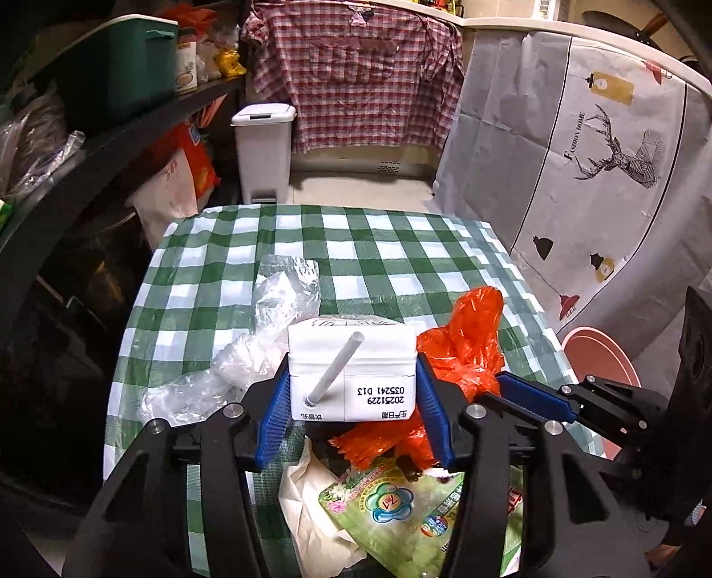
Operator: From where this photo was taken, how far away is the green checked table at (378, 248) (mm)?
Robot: 324 mm
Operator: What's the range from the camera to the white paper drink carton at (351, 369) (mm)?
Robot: 98 mm
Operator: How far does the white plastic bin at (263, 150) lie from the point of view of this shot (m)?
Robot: 0.748 m
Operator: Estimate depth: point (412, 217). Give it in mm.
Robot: 386 mm
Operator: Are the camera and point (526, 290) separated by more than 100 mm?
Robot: Yes
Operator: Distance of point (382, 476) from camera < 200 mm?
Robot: Yes
